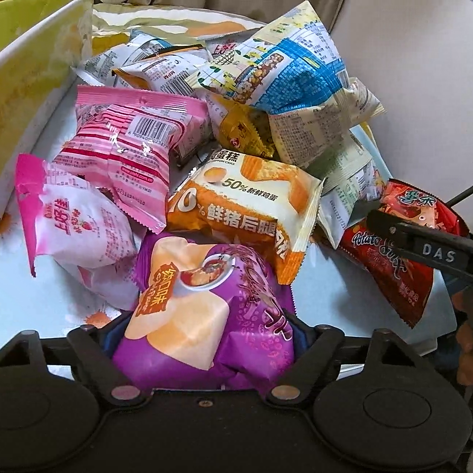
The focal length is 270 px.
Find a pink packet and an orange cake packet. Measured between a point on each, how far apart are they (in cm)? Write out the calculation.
Pink packet: pixel (123, 153), depth ≈ 16.3 cm
Orange cake packet: pixel (247, 204), depth ≈ 16.6 cm
Difference in the image plane ≈ 8.7 cm
Depth difference = 16.6 - 16.3 = 0.3 cm
Straight-line distance = sqrt(difference in the image plane^2 + depth difference^2) = sqrt(8.7^2 + 0.3^2) = 8.7 cm
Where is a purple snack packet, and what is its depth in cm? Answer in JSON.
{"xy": [210, 313], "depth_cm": 10.3}
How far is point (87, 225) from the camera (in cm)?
14.1
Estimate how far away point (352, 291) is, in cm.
22.6
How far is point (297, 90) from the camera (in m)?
0.14
